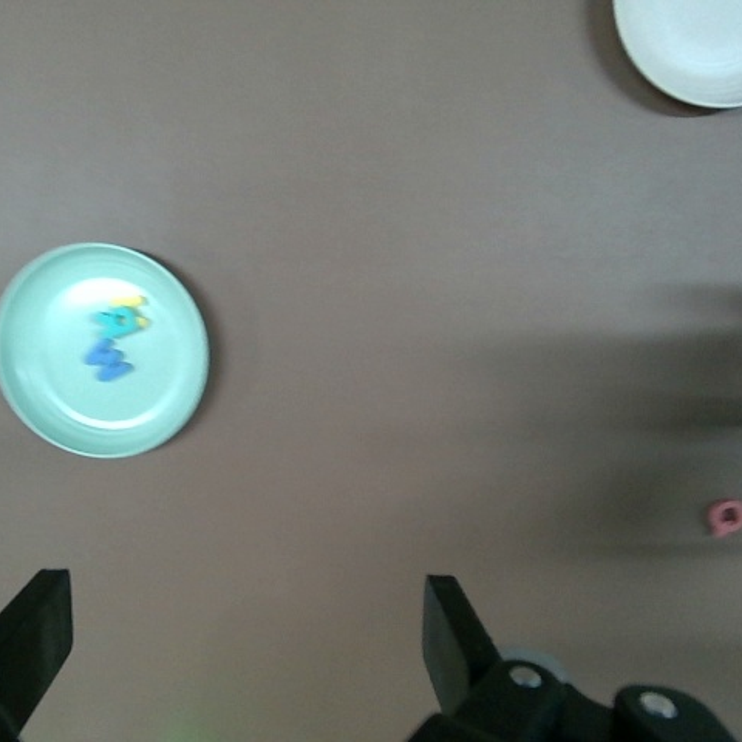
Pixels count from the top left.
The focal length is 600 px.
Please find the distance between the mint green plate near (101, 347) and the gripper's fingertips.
I estimate 44.4 cm.

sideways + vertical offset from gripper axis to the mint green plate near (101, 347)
Move the gripper 16.5 cm to the left and 5.6 cm up.

